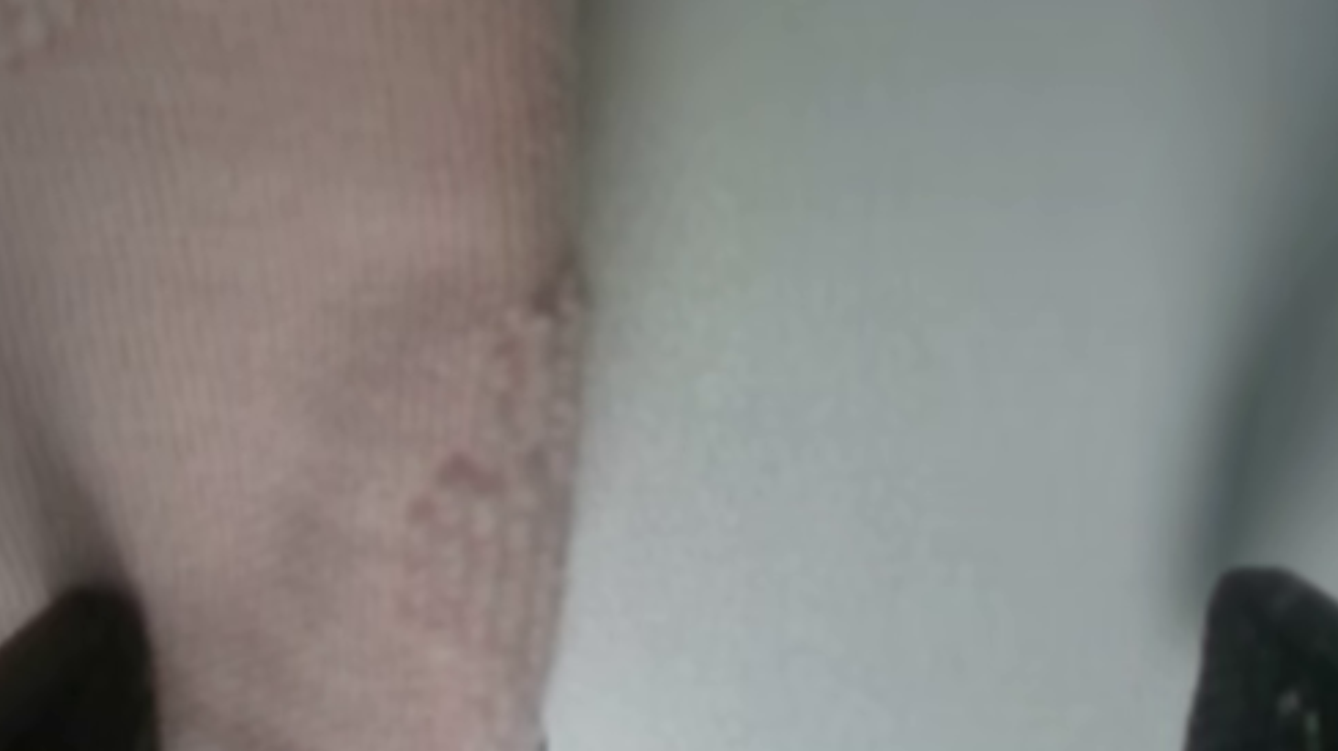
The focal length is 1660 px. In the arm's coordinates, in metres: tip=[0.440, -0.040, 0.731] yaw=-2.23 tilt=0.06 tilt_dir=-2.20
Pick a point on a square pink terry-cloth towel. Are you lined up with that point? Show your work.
Square pink terry-cloth towel: at (141, 220)
Spot straight below the gripper: (650, 649)
Gap right in the picture ≈ -0.031 m
Gap up in the picture ≈ 0.040 m
Picture right, in the arm's axes = (cos(yaw), sin(yaw)) = (cos(-2.23), sin(-2.23)) = (-0.612, -0.790)
Picture up, in the arm's axes = (-sin(yaw), cos(yaw)) = (0.790, -0.612)
Move = gap right · picture right + gap up · picture up = -0.031 · (-0.612, -0.790) + 0.040 · (0.790, -0.612) = (0.051, 0.000) m
New position = tip + move = (0.440, -0.040) + (0.051, 0.000) = (0.491, -0.040) m
Length of the move = √(0.051² + 0.000²) = 0.051 m
Lined up (within 0.02 m)? 0.051 ≥ 0.02, so no
